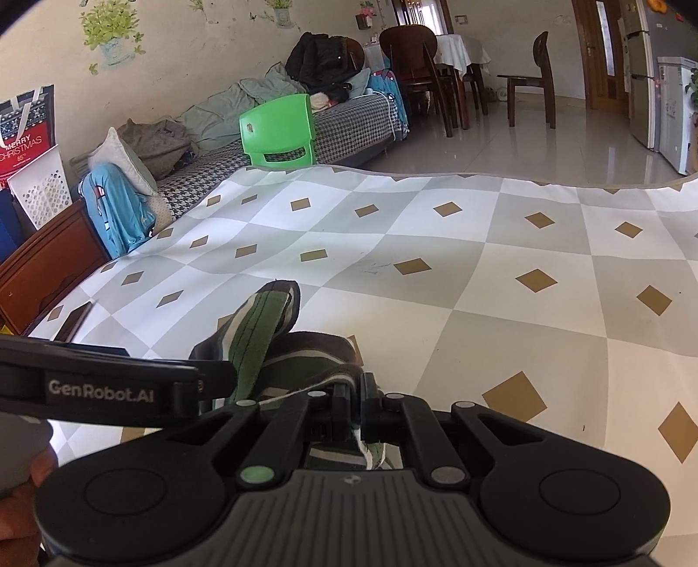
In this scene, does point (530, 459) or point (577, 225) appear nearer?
point (530, 459)

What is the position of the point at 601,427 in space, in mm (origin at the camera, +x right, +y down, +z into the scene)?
(198, 98, 186)

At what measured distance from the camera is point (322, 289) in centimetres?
41.4

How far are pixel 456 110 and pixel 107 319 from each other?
253.8cm

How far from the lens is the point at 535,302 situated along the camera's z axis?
0.320 m

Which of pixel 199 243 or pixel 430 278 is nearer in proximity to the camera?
pixel 430 278

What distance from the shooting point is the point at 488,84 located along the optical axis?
262.4 cm

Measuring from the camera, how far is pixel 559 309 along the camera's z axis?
0.299 m

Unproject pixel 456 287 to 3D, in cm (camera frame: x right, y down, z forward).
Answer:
(12.5, -1.9, 37.4)

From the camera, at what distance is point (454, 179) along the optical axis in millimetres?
658

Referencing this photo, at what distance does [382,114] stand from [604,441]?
1.828 m

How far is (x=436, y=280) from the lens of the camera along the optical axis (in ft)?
1.317

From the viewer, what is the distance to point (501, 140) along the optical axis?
1.807 metres

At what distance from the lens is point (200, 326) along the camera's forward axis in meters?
0.413

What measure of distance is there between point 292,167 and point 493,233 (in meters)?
0.683

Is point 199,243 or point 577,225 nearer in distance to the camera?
point 577,225

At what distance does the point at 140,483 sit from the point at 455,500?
0.193ft

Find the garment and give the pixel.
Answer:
(279, 345)
